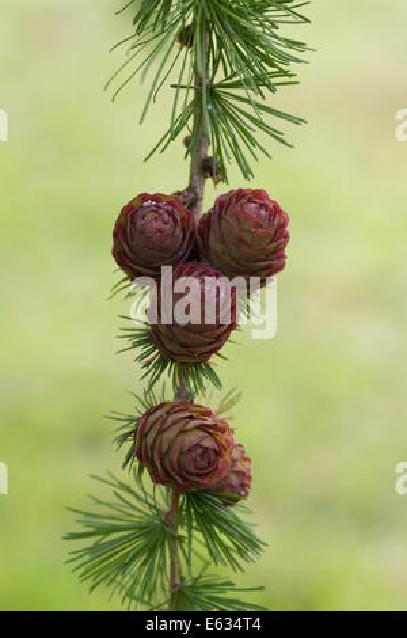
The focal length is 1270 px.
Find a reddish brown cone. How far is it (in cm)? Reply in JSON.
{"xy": [198, 308], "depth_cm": 32.6}
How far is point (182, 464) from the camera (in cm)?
33.9
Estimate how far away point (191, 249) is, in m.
0.35
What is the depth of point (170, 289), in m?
0.33
